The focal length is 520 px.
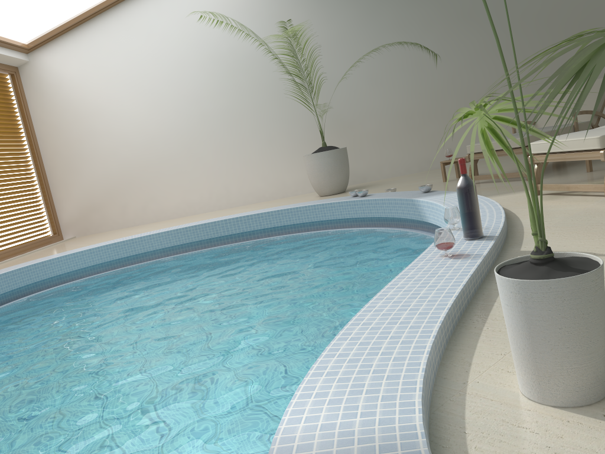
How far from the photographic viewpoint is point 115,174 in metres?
9.00

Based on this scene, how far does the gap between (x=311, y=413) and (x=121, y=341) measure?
2.42 metres

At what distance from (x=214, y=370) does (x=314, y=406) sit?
1371 millimetres

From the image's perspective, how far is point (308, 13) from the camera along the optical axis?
27.4 ft

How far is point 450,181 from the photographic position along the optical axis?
21.0 feet

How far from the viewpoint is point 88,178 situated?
9047mm

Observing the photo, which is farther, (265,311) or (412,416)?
(265,311)

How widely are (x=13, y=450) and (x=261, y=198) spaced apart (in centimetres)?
686

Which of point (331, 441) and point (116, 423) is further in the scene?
point (116, 423)

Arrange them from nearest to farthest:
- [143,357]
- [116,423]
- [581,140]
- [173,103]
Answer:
[116,423], [143,357], [581,140], [173,103]

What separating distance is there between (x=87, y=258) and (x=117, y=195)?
305 centimetres

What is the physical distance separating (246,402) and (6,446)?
104cm

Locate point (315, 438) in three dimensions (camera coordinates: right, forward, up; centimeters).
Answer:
(3, 119, -48)

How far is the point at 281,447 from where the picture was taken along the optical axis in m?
1.18

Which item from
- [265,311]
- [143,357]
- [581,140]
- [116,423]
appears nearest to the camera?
[116,423]

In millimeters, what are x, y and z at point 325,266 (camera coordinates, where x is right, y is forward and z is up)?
(194, 4358, -332)

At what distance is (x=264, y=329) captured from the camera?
10.1ft

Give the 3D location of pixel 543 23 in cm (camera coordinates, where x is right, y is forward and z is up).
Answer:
(373, 810, 315)

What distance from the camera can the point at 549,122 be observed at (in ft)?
20.3

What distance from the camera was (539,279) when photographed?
48.3 inches

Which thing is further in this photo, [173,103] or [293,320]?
[173,103]

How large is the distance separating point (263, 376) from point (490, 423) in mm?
1344

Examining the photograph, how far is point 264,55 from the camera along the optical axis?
849 cm
